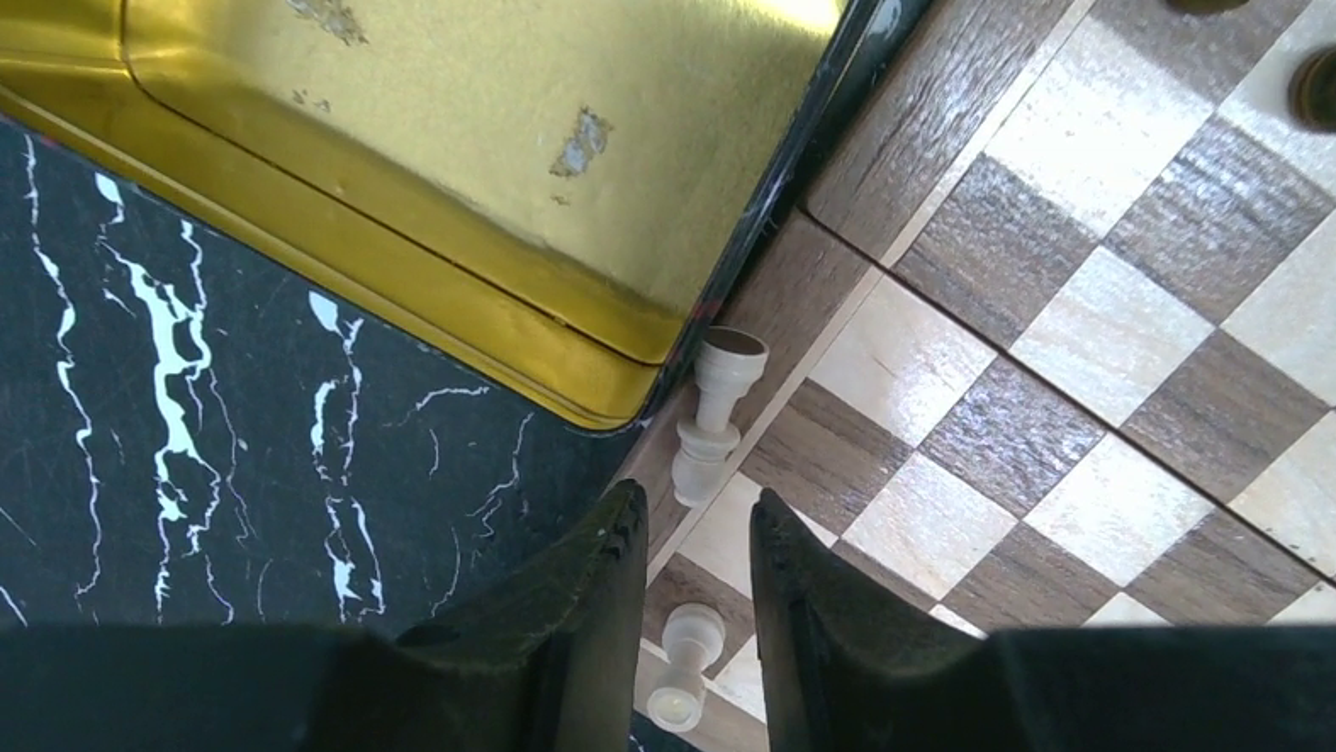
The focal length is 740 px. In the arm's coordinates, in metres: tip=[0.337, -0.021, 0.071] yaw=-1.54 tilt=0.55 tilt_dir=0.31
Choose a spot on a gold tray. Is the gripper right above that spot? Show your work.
Gold tray: at (488, 157)
Spot straight below the gripper: (709, 465)
Offset right in the picture ≈ -0.062 m
Offset up in the picture ≈ 0.065 m
Picture right, in the arm's axes = (cos(yaw), sin(yaw)) = (cos(-1.54), sin(-1.54)) = (0.031, -1.000)
Picture up, in the arm's axes = (-sin(yaw), cos(yaw)) = (1.000, 0.031)
Move = offset right × picture right + offset up × picture up = -0.062 × (0.031, -1.000) + 0.065 × (1.000, 0.031) = (0.063, 0.064) m
Goal = tip + move = (0.337, -0.021) + (0.063, 0.064) = (0.400, 0.043) m
Length of the move = √(0.063² + 0.064²) = 0.090 m
Lined up (within 0.02 m)? 0.090 ≥ 0.02, so no
